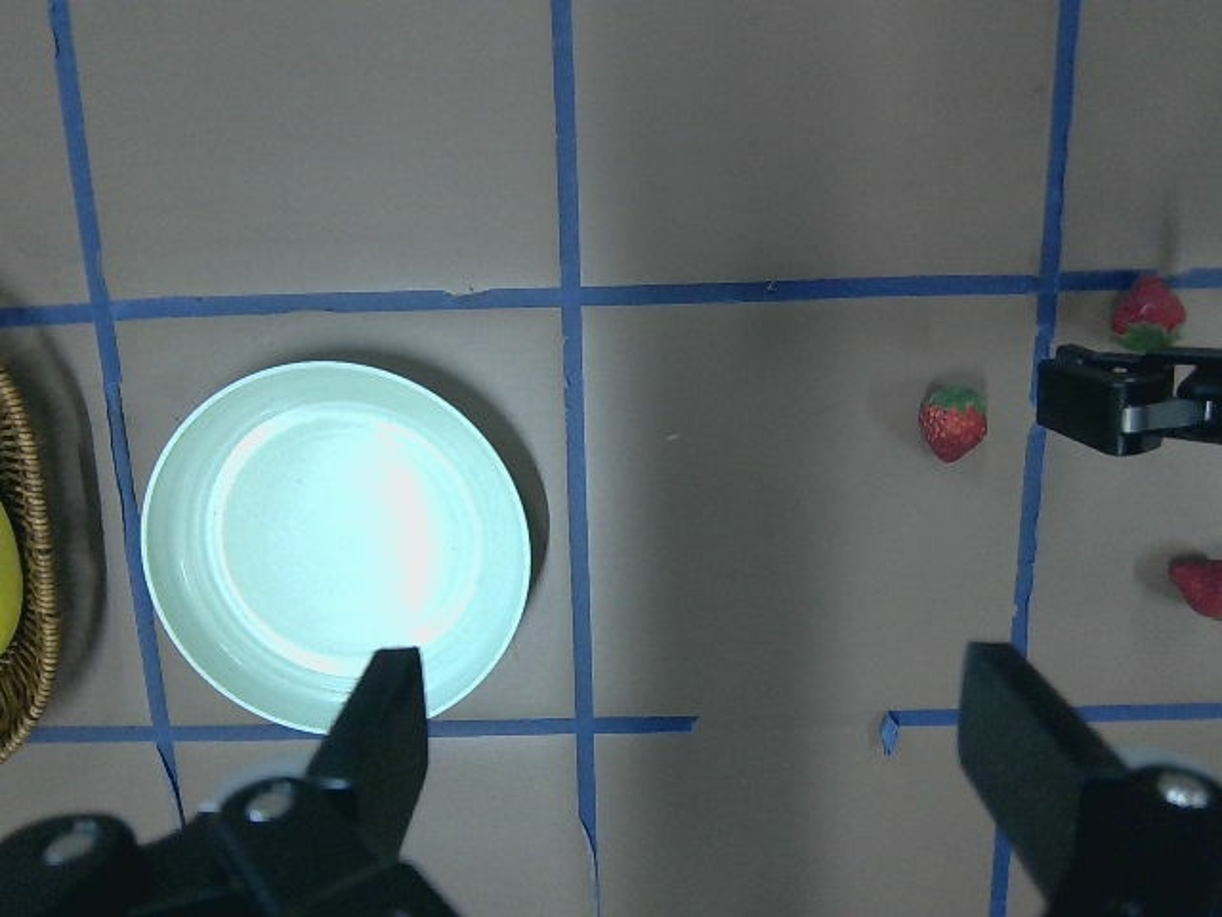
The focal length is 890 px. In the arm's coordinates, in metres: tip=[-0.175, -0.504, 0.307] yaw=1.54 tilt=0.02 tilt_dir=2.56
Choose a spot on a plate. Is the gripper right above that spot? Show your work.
Plate: at (333, 516)
Where the gripper would land: (655, 420)
Offset right in the picture ≈ -0.169 m
Offset up in the picture ≈ -0.048 m
Picture right, in the arm's axes = (cos(yaw), sin(yaw)) = (cos(1.54), sin(1.54)) = (0.031, 1.000)
Picture up, in the arm's axes = (-sin(yaw), cos(yaw)) = (-1.000, 0.031)
Move = offset right × picture right + offset up × picture up = -0.169 × (0.031, 1.000) + (-0.048) × (-1.000, 0.031) = (0.043, -0.170) m
Target = tip + move = (-0.175, -0.504) + (0.043, -0.170) = (-0.132, -0.674) m
Distance to move = √(0.043² + (-0.170)²) = 0.175 m
Lined up (within 0.02 m)? 0.175 ≥ 0.02, so no
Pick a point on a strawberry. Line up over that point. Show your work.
Strawberry: at (951, 419)
Where the gripper would land: (655, 420)
Offset right in the picture ≈ 0.143 m
Offset up in the picture ≈ 0.002 m
Picture right, in the arm's axes = (cos(yaw), sin(yaw)) = (cos(1.54), sin(1.54)) = (0.031, 1.000)
Picture up, in the arm's axes = (-sin(yaw), cos(yaw)) = (-1.000, 0.031)
Move = offset right × picture right + offset up × picture up = 0.143 × (0.031, 1.000) + 0.002 × (-1.000, 0.031) = (0.002, 0.143) m
Target = tip + move = (-0.175, -0.504) + (0.002, 0.143) = (-0.173, -0.361) m
Distance to move = √(0.002² + 0.143²) = 0.143 m
Lined up before moving (within 0.02 m)? 0.143 ≥ 0.02, so no
